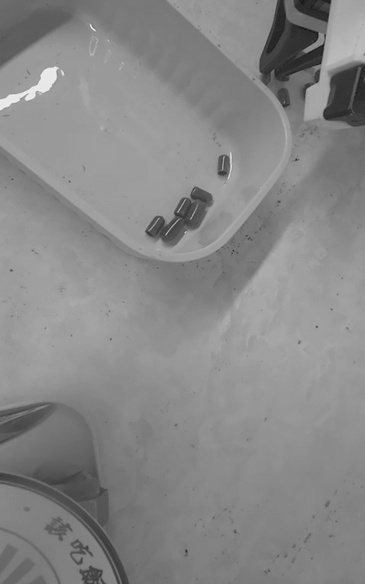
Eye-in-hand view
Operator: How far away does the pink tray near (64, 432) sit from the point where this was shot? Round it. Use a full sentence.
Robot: The range from the camera to the pink tray near (64, 432) is 25cm.
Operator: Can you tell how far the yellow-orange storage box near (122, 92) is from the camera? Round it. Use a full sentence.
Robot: Looking through the camera, the yellow-orange storage box near (122, 92) is about 28cm away.
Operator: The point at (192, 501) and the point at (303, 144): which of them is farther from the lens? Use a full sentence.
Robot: Of the point at (192, 501) and the point at (303, 144), the one sitting further away is the point at (303, 144).
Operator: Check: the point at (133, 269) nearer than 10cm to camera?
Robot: no
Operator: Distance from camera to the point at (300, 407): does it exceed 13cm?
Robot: yes
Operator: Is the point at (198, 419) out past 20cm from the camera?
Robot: yes
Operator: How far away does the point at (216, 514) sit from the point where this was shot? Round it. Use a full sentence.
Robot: The camera sees the point at (216, 514) at a depth of 29cm.
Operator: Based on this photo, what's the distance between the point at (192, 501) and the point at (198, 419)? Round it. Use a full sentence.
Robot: The direct distance between the point at (192, 501) and the point at (198, 419) works out to 6cm.
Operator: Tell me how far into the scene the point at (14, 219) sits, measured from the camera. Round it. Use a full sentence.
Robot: The range from the camera to the point at (14, 219) is 25cm.
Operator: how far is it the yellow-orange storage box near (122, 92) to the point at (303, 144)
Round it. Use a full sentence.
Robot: In the real scene, the yellow-orange storage box near (122, 92) and the point at (303, 144) are separated by 17cm, point to point.
